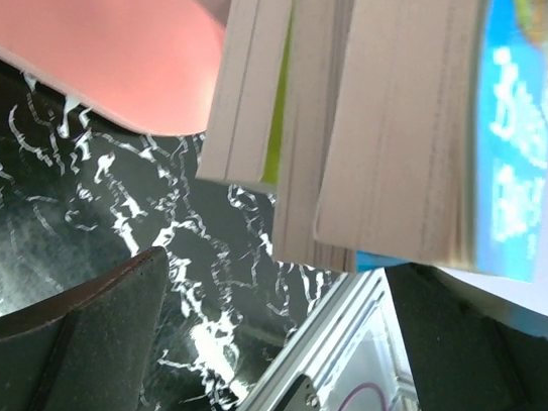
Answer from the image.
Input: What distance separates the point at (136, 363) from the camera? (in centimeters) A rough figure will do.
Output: 12
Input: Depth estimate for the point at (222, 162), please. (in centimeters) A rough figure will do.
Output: 11
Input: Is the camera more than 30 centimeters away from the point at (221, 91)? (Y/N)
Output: N
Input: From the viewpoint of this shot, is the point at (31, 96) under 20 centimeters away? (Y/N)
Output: N
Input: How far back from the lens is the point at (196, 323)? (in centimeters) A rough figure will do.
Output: 36
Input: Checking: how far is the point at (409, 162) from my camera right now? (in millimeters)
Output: 80
